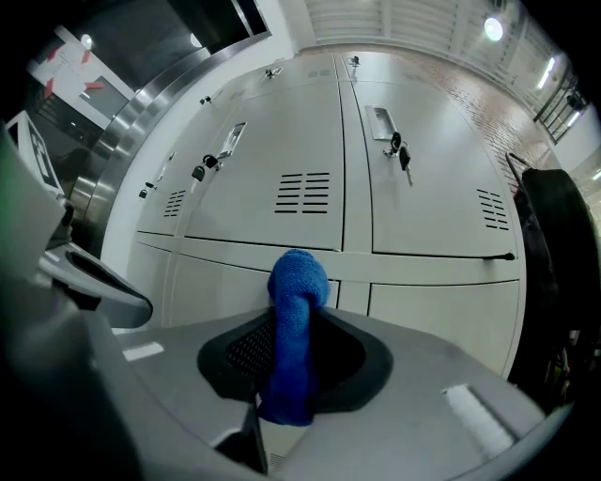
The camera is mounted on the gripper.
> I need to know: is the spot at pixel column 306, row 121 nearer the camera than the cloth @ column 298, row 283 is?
no
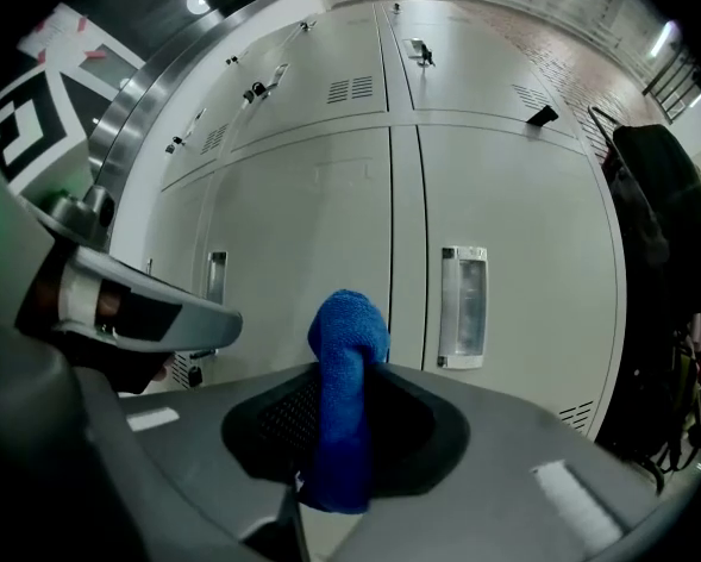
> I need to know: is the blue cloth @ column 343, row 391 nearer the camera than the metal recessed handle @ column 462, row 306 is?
yes
